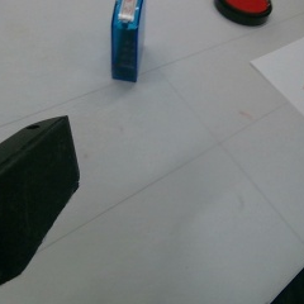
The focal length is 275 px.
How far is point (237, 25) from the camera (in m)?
0.305
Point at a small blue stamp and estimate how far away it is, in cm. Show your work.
Pixel: (128, 41)
Edge pixels: (111, 38), (138, 41)
Apparent size = sqrt((138 - 111)**2 + (41 - 38)**2) = 27 px
True size ~ 1.9 cm
Distance from the camera = focal length * true size / apparent size = 275 * 1.9 / 27 = 19.4 cm
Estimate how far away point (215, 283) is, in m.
0.167
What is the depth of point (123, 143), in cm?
20.0
